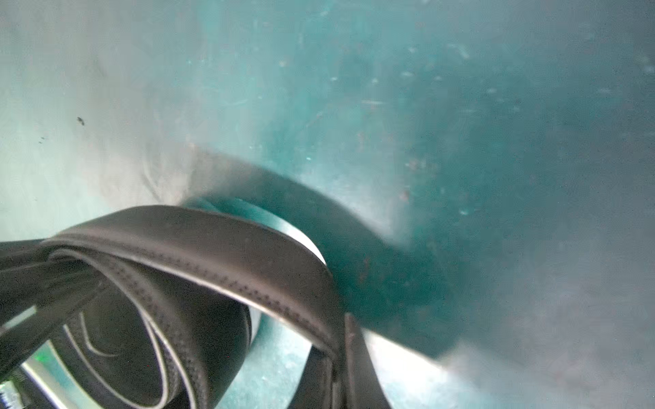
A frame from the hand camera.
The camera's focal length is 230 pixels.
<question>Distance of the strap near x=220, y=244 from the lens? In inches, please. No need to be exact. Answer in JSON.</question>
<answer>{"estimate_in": 3}</answer>
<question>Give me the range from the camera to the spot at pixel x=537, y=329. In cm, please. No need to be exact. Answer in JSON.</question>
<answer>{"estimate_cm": 8}</answer>
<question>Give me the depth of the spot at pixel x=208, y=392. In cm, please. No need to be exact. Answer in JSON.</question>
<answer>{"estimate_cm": 9}</answer>
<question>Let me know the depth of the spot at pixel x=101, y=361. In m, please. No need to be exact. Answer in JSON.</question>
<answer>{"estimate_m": 0.13}</answer>
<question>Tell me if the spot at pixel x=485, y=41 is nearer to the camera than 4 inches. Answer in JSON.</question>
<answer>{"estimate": true}</answer>
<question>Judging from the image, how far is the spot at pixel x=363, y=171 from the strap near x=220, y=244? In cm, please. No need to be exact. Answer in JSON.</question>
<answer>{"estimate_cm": 6}</answer>
